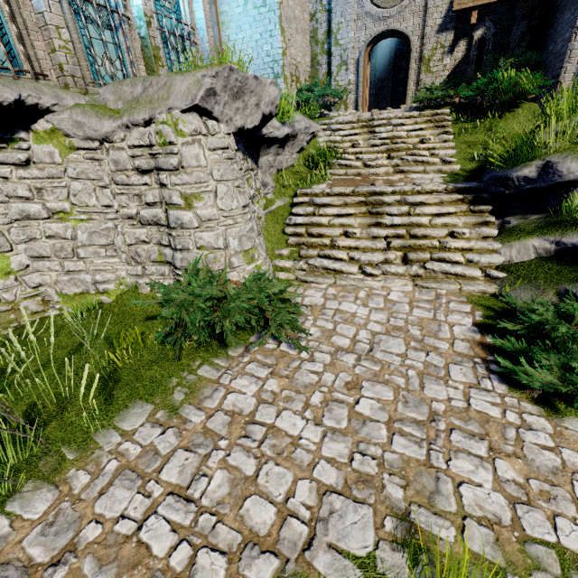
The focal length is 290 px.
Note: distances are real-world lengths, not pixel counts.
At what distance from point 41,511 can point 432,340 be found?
5.35 meters

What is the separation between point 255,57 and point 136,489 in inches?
572

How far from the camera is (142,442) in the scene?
3.30 m

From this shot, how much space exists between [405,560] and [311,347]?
2.77 meters

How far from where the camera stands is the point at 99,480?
2941mm

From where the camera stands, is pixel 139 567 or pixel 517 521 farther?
pixel 517 521

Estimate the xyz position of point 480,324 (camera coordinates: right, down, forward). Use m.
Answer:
(3.32, 0.62, 5.02)

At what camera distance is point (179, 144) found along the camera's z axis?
5.01 meters

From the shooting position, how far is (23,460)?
3.13 m

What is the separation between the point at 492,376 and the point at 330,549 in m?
3.28

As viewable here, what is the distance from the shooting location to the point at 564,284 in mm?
4816

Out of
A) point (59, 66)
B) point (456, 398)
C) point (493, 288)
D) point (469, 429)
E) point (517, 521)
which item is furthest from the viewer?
point (59, 66)

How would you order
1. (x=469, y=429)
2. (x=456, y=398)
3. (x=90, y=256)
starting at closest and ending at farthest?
(x=469, y=429) < (x=456, y=398) < (x=90, y=256)

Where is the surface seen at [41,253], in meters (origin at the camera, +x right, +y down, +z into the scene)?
(-4.99, -0.72, 5.82)

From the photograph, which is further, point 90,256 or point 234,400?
point 90,256

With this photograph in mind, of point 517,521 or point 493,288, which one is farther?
point 493,288

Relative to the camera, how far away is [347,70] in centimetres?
1301

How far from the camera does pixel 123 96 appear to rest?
5512 mm

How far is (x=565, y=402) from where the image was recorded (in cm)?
381

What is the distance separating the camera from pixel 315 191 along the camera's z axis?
8.10 metres

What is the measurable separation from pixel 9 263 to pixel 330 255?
21.5ft

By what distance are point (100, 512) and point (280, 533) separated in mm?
1684

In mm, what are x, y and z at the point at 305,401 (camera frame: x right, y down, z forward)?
(221, 1484, 3814)
